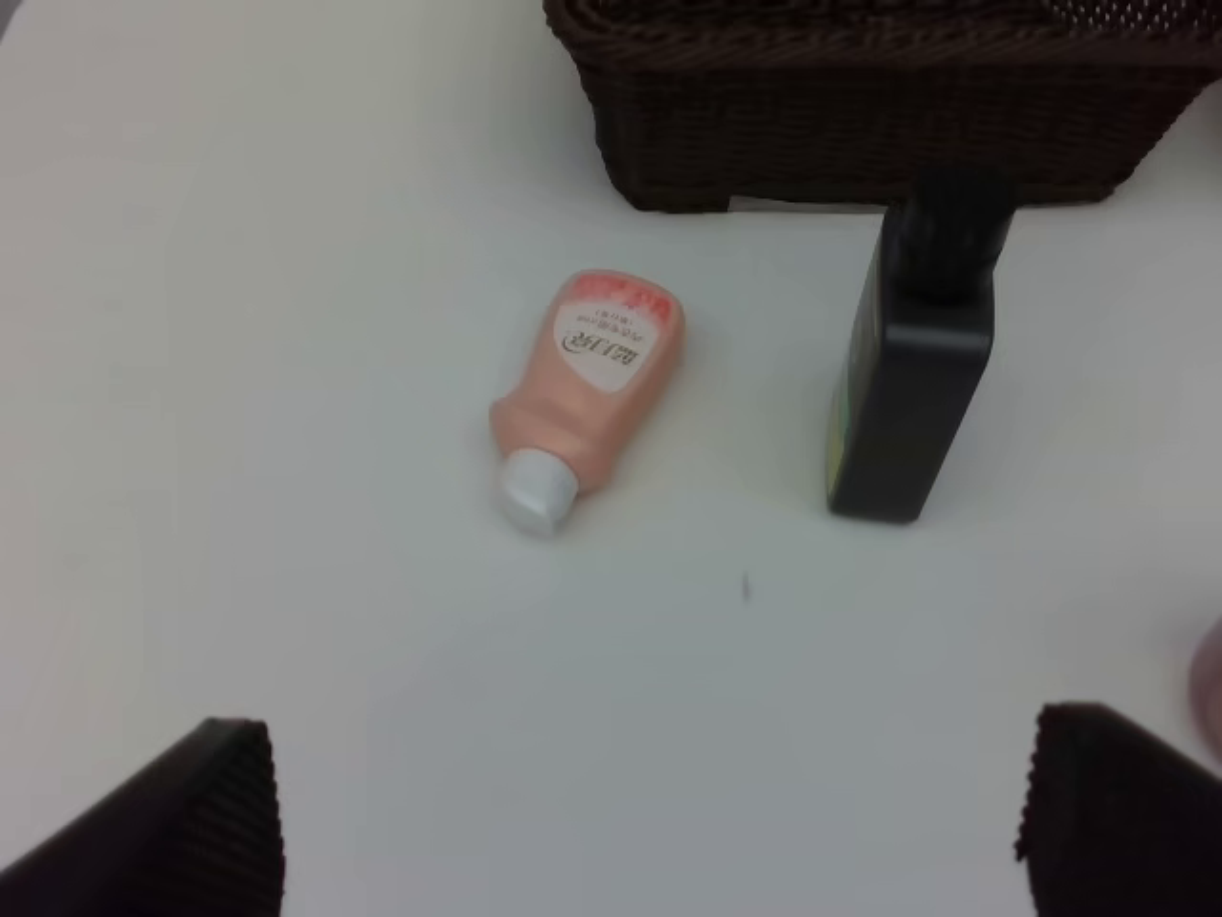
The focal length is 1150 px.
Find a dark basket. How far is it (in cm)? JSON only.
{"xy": [778, 100], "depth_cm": 46.7}
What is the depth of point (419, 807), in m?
0.368
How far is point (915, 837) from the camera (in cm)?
36.7
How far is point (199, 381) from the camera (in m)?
0.462
